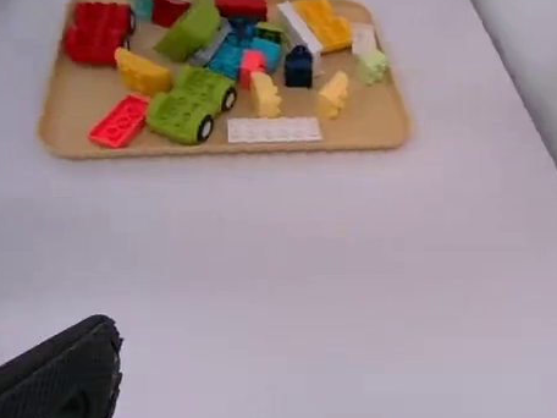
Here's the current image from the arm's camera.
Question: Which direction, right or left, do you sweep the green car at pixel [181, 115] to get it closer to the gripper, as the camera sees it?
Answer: right

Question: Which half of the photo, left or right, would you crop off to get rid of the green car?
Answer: left

